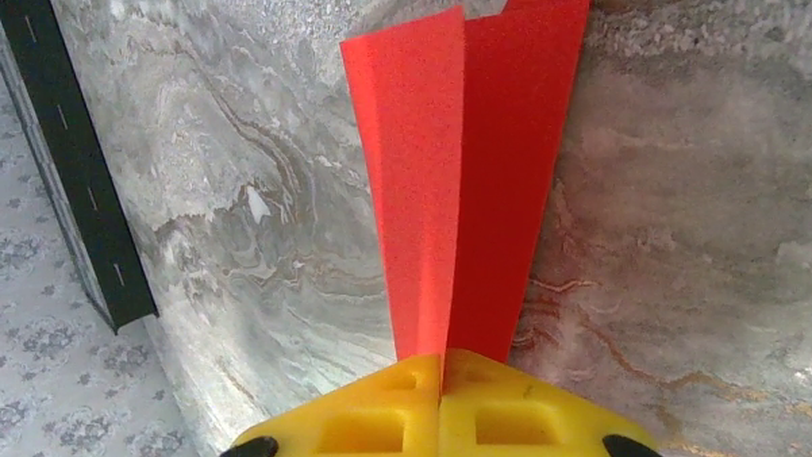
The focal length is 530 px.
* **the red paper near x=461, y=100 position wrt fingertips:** Right by 0.4 cm, up by 4.1 cm, forward by 3.2 cm
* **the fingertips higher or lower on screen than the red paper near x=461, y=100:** Lower
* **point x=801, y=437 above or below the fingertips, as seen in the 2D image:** Below
